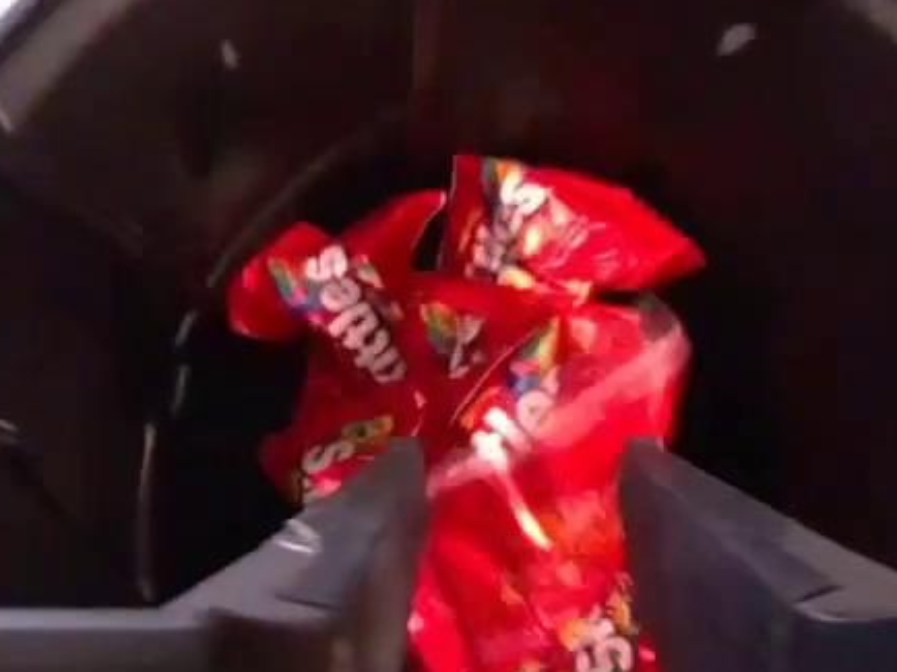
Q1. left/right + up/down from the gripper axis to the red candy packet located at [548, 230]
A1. 0.7 cm to the right and 2.9 cm up

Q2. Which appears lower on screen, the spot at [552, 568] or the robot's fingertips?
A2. the spot at [552, 568]

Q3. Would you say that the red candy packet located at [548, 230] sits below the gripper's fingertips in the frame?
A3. no

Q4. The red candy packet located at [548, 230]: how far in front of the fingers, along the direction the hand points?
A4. approx. 6.0 cm

